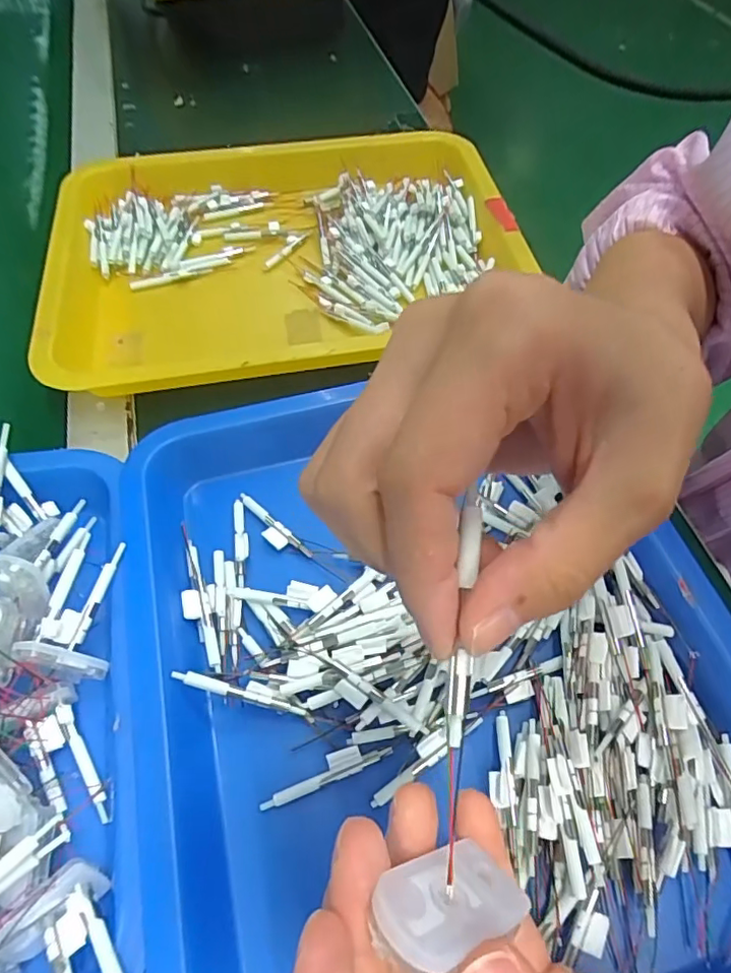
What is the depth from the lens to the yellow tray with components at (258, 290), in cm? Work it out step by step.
Edge pixels: (30, 332), (537, 262)
Real span parallel to the image plane ≈ 39.1 cm
Span in the image = √((537 − 30)² + (332 − 262)²) = 512 px
Focal length ≈ 570 px
Distance = focal length × real span ÷ span in the image = 570 × 39.1 ÷ 512 = 43.5 cm
